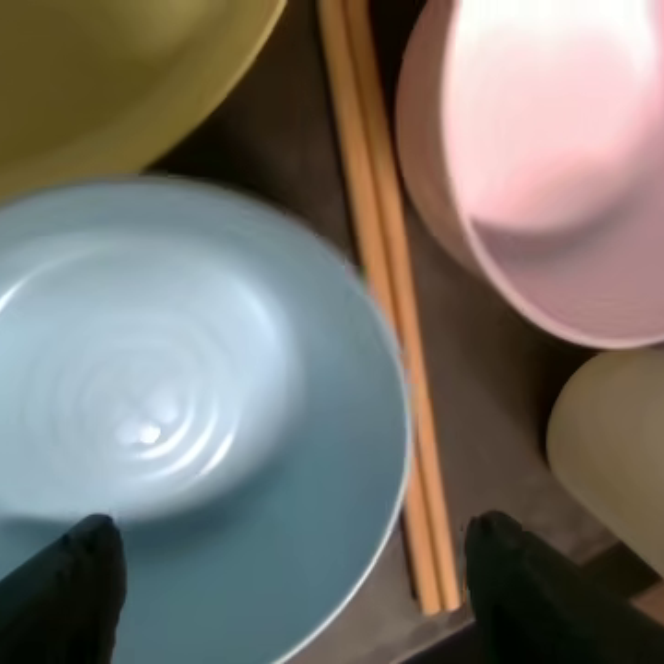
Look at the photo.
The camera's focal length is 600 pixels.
Input: Give the along-axis distance from the fingertip plane to the light blue bowl at x=104, y=406. In meters, please.
Output: 0.067
Input: Is the light blue bowl at x=104, y=406 located at the right of the gripper, in this picture? Answer yes or no.
Output: no
